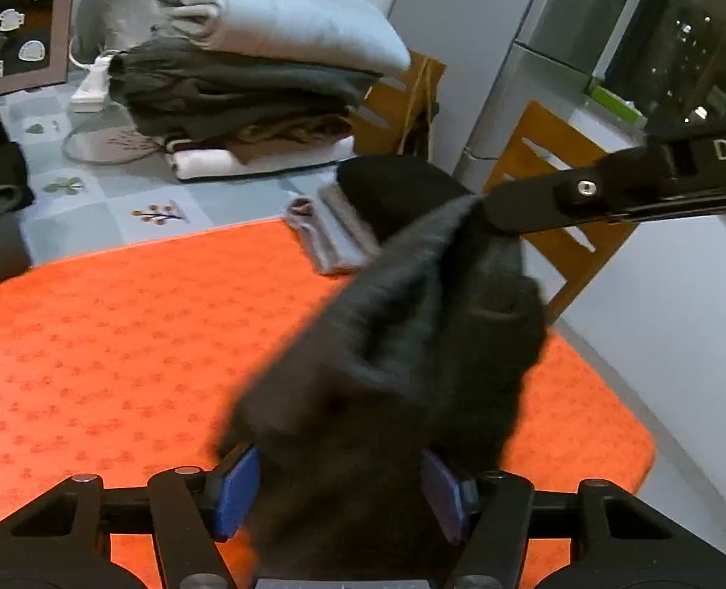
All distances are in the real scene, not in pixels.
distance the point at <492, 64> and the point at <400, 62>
77.8 centimetres
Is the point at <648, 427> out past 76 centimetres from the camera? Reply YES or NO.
YES
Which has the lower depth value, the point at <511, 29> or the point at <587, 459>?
The point at <587, 459>
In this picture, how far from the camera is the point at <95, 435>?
28.5 centimetres
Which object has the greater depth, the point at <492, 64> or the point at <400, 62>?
The point at <492, 64>
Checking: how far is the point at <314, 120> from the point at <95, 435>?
46.3 centimetres
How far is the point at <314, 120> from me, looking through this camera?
58.5 centimetres
